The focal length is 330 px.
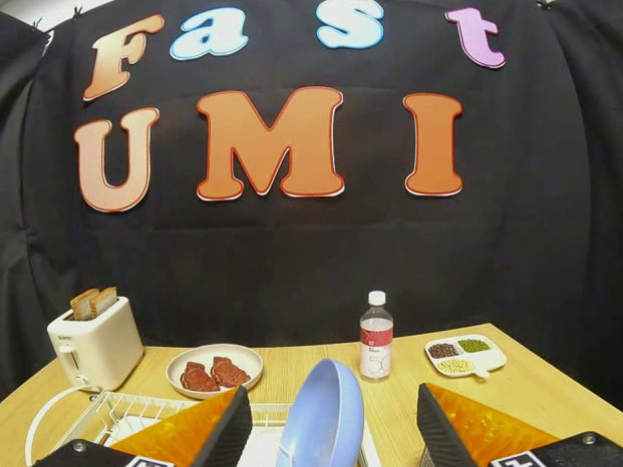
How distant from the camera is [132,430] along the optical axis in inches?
13.95

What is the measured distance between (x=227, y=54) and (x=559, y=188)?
0.984 meters

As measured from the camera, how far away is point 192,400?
1.530 feet

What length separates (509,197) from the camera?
2.468 ft

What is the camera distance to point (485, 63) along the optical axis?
0.706 meters

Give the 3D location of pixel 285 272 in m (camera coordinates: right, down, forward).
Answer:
(-0.061, 0.102, 0.758)

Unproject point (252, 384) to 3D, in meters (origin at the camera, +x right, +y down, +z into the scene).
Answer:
(-0.107, 0.298, 0.508)

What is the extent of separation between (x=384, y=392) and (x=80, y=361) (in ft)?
1.744

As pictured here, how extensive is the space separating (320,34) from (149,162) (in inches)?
21.74

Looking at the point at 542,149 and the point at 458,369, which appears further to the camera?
the point at 542,149

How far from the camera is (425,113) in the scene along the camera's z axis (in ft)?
2.368

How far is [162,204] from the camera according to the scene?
73.0 centimetres

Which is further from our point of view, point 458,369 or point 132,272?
point 132,272

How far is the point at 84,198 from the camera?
0.712m

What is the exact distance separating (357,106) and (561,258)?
752 millimetres

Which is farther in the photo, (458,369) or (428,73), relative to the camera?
(428,73)

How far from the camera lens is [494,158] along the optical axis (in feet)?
2.432
